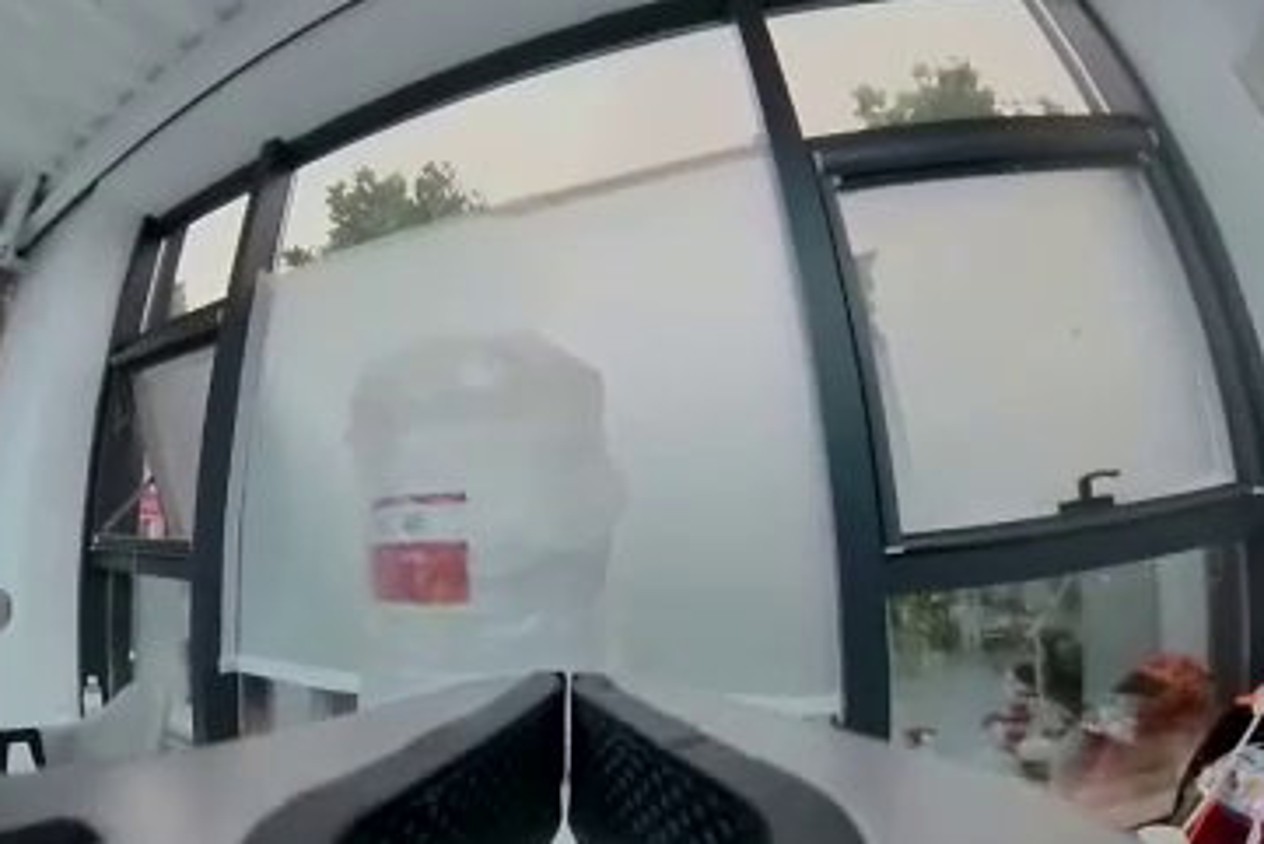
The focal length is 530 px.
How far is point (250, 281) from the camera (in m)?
1.576
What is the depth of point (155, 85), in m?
1.528
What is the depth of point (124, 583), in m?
1.699
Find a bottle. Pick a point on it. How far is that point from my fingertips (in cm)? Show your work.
Where the fingertips would meet: at (547, 674), depth ≈ 10.7 cm
Bottle: at (477, 488), depth ≈ 46.5 cm
Forward = object depth − fingertip depth = 46.5 − 10.7 = 35.8 cm
Right of the fingertips ≈ -8.5 cm
Down from the fingertips ≈ 0.3 cm
Distance = √(forward² + right² + down²) = √(35.8² + (-8.5)² + 0.3²) = 36.8 cm
